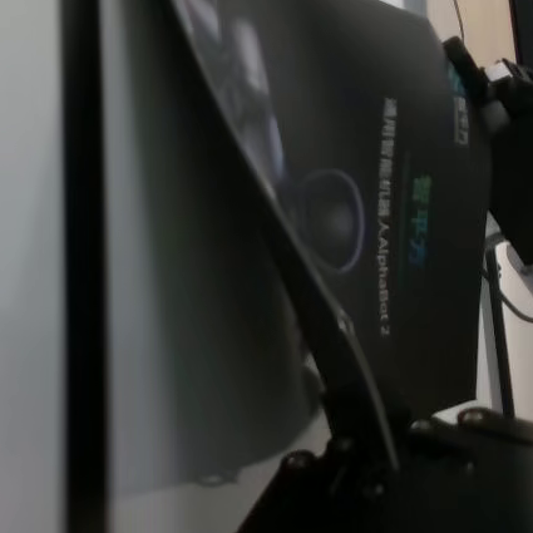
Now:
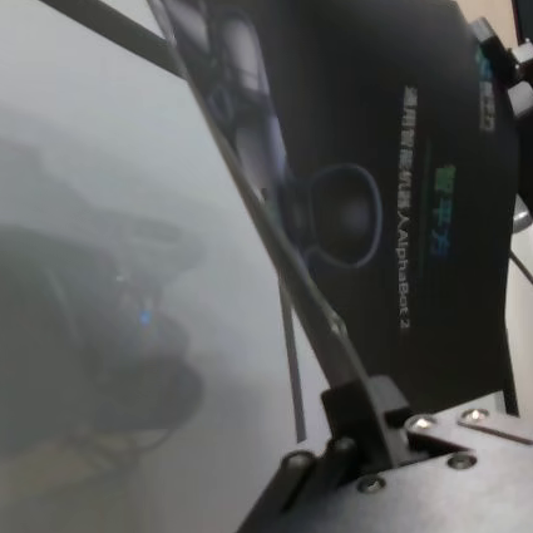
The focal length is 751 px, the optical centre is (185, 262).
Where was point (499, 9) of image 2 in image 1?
[498, 40]
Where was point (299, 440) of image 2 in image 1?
hidden
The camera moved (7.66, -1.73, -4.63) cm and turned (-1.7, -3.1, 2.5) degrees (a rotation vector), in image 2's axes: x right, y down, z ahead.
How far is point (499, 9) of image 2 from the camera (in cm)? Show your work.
In image 1: (498, 40)
Lens distortion: small
With the camera's turn undone = (498, 40) rotated by (1.7, 3.1, -2.5) degrees = (539, -5)
Parallax in x = 539 - 499 = 40 px
Pixels from centre = 539 - 185 = 354 px
Depth = (focal length * move right - pixels from centre * move ahead) / parallax = (751 * 7.66 - 354 * (-4.63)) / 40 = (5752.66 - (-1639.02)) / 40 = 7391.68 / 40 = 184.8 cm
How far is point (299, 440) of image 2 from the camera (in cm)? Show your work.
In image 1: hidden, so can't triangulate
Estimated depth ~ 46.9 cm
